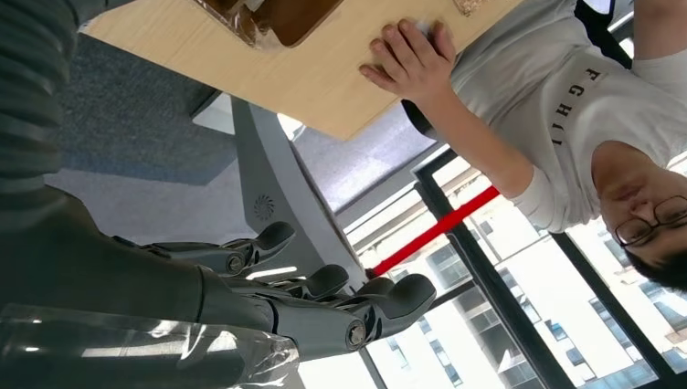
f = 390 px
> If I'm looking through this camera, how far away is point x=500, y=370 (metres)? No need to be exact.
3.27
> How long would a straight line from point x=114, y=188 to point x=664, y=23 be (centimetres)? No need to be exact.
190
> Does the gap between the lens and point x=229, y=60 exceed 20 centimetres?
Yes
